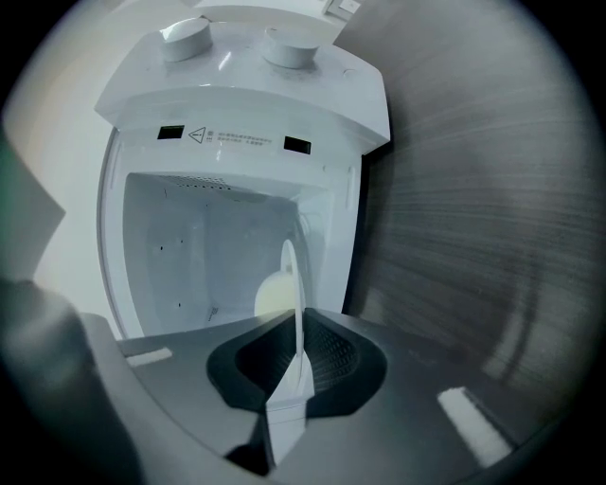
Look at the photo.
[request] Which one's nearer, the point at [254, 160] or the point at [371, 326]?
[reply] Of the point at [254, 160] and the point at [371, 326], nearest the camera position is the point at [371, 326].
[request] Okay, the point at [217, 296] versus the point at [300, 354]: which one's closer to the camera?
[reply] In the comparison between the point at [217, 296] and the point at [300, 354], the closer to the camera is the point at [300, 354].
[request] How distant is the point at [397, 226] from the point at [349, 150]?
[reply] The distance from the point at [349, 150] to the point at [397, 226] is 77 mm.
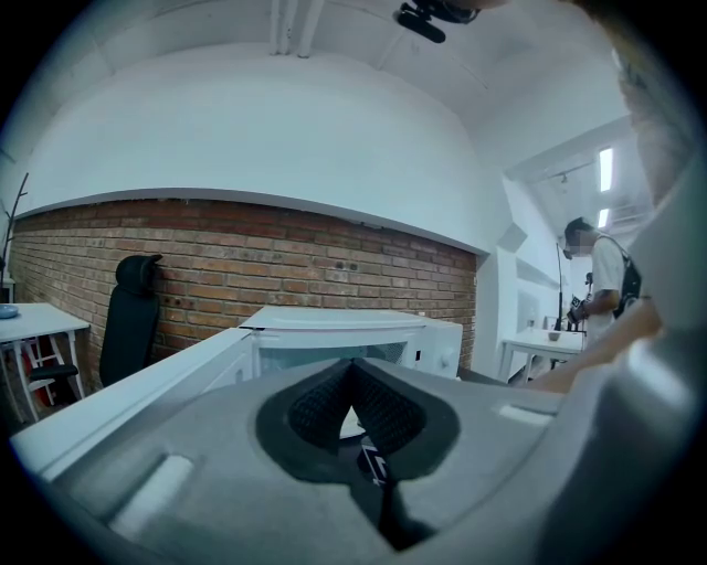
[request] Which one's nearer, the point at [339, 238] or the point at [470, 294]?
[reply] Of the point at [339, 238] and the point at [470, 294], nearest the camera position is the point at [339, 238].
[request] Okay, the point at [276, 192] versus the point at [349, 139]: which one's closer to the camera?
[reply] In the comparison between the point at [276, 192] and the point at [349, 139], the closer to the camera is the point at [276, 192].
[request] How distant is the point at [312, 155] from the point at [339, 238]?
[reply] The distance from the point at [339, 238] to the point at [312, 155] is 420 mm.
